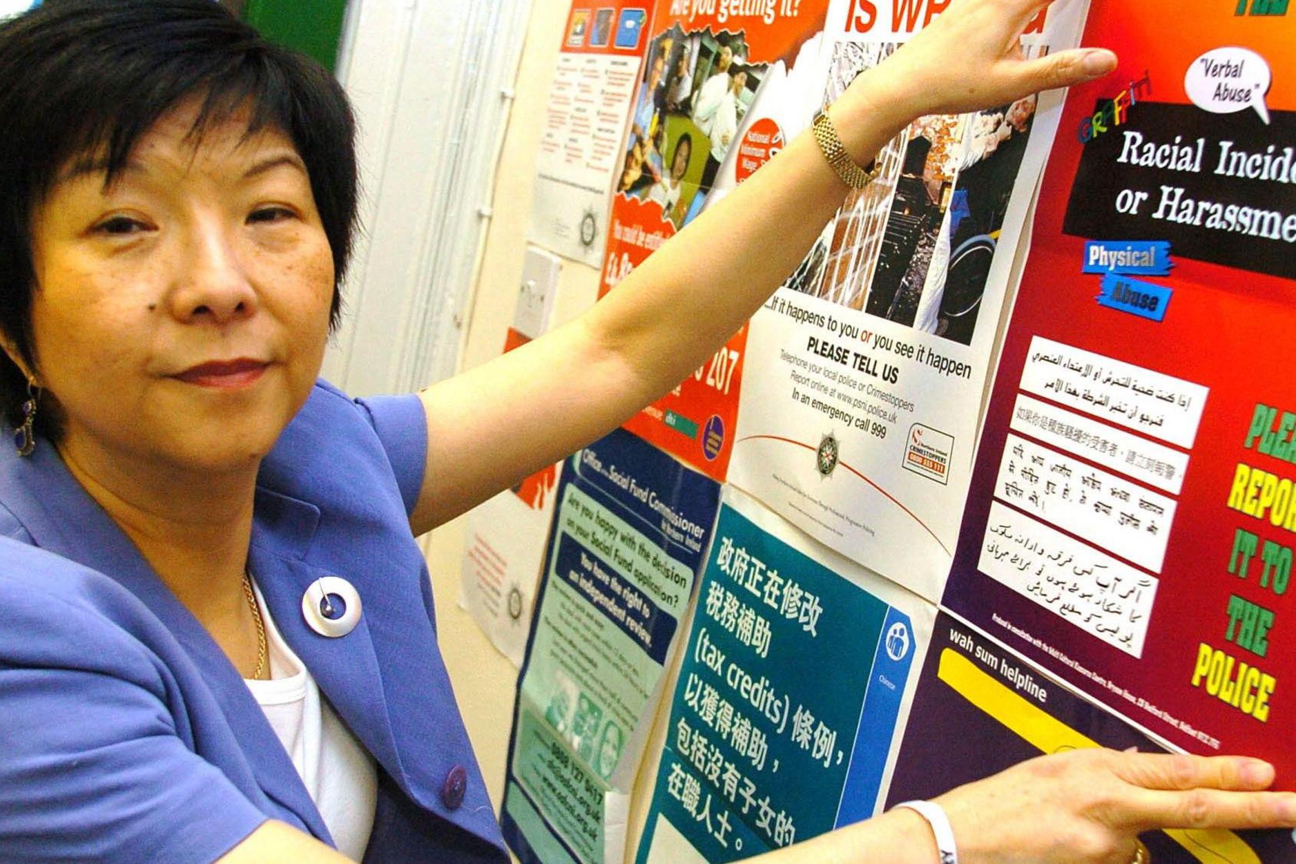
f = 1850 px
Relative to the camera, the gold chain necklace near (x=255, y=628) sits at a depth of 40.0 inches.
